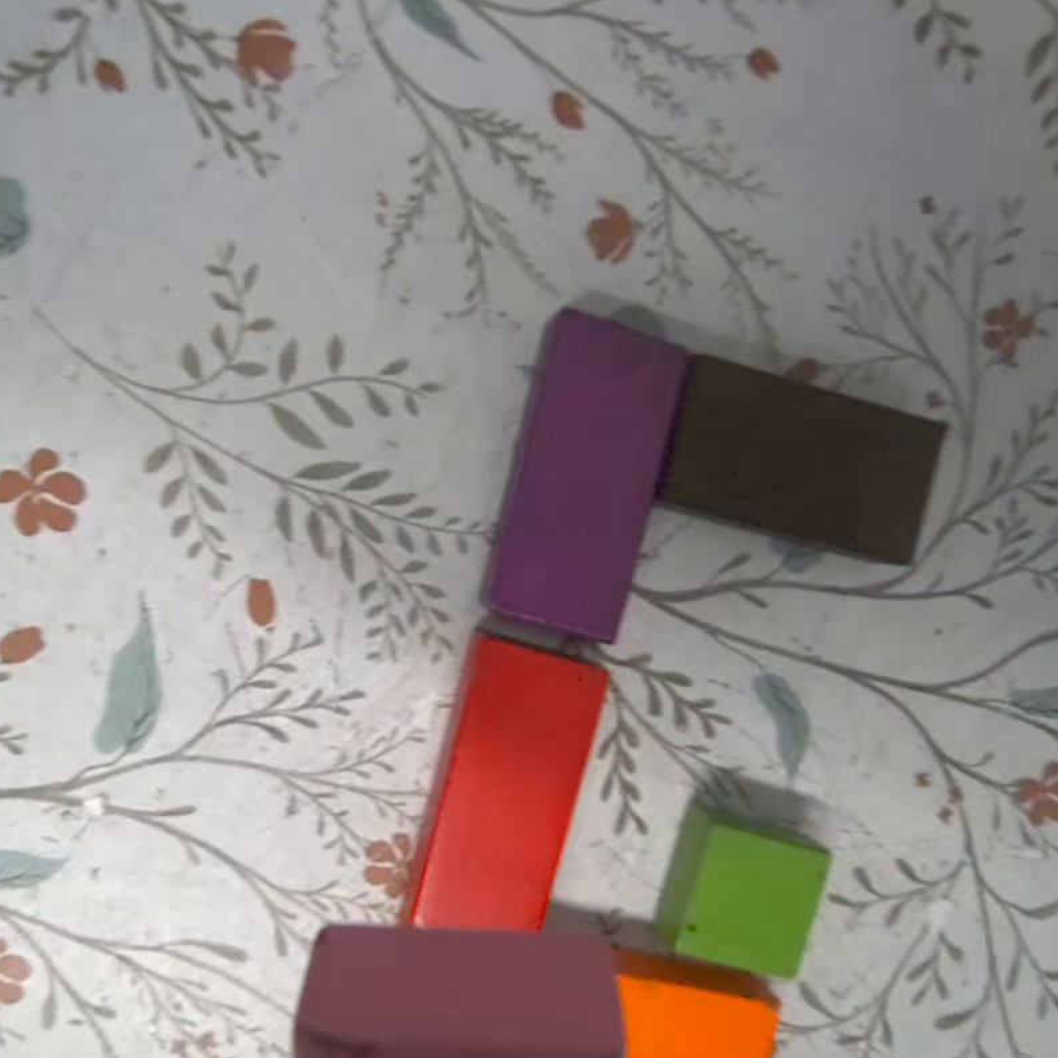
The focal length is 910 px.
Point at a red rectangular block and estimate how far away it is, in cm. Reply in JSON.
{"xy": [512, 787], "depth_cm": 19.2}
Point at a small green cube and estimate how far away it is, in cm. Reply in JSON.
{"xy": [740, 885], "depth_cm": 20.2}
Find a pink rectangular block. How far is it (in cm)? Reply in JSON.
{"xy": [456, 1050], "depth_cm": 7.6}
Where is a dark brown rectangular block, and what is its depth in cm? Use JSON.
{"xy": [803, 460], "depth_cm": 19.3}
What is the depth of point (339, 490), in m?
0.19
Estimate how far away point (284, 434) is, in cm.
19.0
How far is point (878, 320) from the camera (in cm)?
20.7
